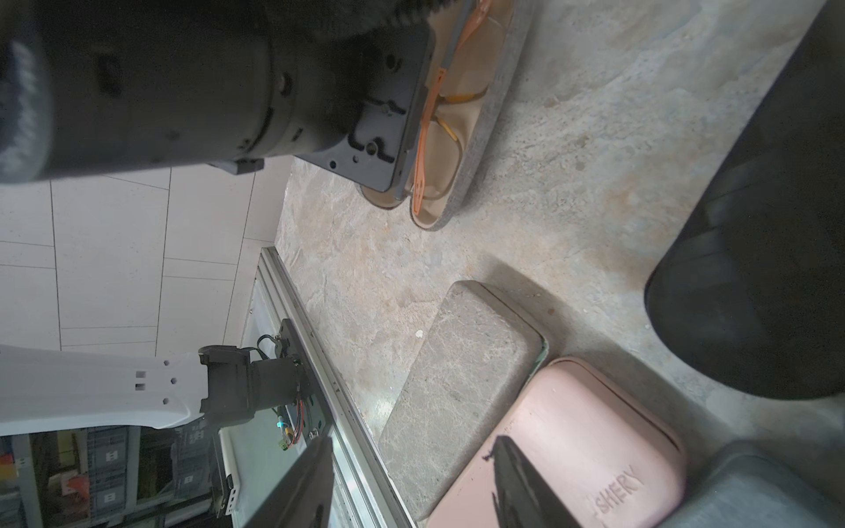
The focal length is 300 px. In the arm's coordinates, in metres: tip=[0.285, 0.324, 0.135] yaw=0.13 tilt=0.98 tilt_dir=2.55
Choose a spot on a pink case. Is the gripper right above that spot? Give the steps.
Pink case: at (605, 453)
Spot straight below the gripper: (537, 399)
Offset right in the image ~ 0.029 m
Offset up in the image ~ -0.016 m
Image right, in the arm's axes = (cos(yaw), sin(yaw)) = (cos(0.13), sin(0.13)) = (0.992, 0.130)
Image up, in the arm's axes = (-sin(yaw), cos(yaw)) = (-0.130, 0.992)
Move = offset right * image right + offset up * image up = 0.029 * (0.992, 0.130) + (-0.016) * (-0.130, 0.992) = (0.031, -0.012) m
New position = tip + move = (0.285, 0.324) + (0.031, -0.012) = (0.316, 0.312) m
Distance to move = sqrt(0.031**2 + (-0.012)**2) = 0.033 m
Lined up (within 0.02 m)? 0.033 >= 0.02, so no
